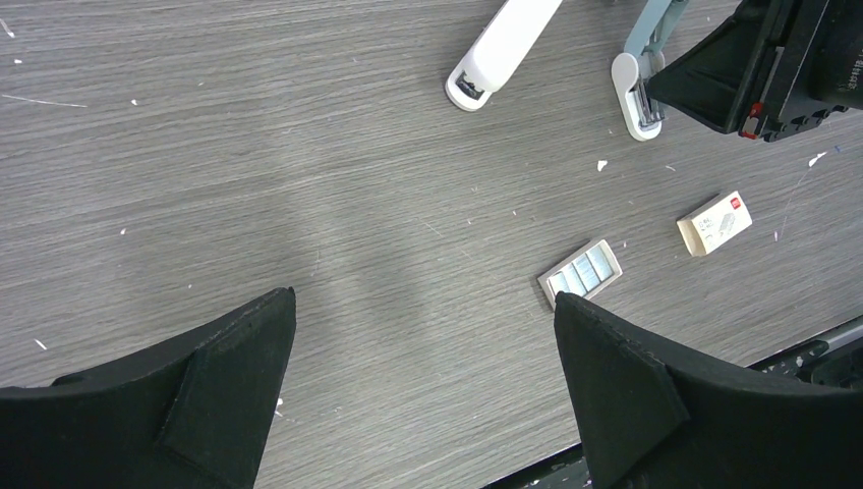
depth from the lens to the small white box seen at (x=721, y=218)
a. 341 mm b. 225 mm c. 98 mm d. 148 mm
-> a. 341 mm
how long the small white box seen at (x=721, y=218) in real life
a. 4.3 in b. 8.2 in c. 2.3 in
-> c. 2.3 in
